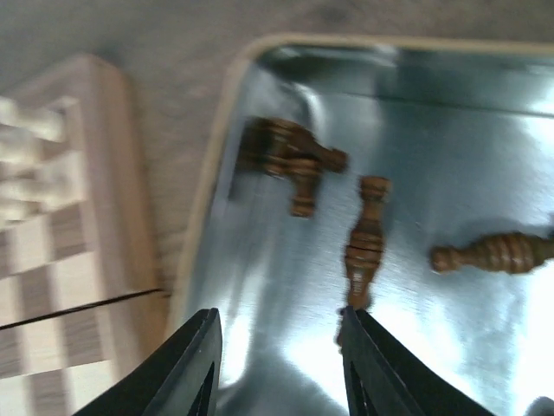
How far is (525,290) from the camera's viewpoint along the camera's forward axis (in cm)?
13.7

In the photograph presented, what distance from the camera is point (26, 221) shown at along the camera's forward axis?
20.2 cm

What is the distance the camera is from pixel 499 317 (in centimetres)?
13.9

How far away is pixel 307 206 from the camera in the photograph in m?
0.160

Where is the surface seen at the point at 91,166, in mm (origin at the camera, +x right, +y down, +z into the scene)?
(-103, -23, 188)

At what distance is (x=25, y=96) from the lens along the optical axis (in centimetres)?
21.3

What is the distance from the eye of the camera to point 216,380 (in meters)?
0.093

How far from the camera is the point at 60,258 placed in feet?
0.625

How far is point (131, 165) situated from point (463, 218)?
0.585 ft

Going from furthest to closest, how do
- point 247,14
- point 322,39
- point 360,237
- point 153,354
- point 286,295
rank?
point 247,14 > point 286,295 > point 360,237 > point 322,39 > point 153,354

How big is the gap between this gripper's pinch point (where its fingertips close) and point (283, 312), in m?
0.077

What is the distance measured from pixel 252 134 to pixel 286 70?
0.031 m

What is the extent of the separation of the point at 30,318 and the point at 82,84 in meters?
0.140

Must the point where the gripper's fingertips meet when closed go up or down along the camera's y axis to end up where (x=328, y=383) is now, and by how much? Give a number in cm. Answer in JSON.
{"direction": "down", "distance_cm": 4.9}

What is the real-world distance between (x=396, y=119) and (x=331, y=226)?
5.9cm

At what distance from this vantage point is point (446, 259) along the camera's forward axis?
13.4 cm

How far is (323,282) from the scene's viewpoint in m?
0.164

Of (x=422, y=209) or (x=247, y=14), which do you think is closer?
(x=422, y=209)

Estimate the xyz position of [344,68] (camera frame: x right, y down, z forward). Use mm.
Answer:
(27, -56, 134)

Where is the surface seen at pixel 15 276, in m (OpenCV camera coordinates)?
(-0.157, 0.041, 0.201)

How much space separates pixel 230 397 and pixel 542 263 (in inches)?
6.07

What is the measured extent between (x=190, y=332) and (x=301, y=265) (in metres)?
0.099

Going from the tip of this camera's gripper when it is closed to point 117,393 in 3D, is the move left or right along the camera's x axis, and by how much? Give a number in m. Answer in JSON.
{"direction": "left", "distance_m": 0.027}

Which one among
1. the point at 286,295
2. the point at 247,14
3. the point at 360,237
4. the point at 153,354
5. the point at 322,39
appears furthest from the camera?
the point at 247,14

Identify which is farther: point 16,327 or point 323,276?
point 16,327

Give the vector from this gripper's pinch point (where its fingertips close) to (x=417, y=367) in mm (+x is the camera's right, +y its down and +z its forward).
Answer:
(24, -6, -35)

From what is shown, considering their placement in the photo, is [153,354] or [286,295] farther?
[286,295]
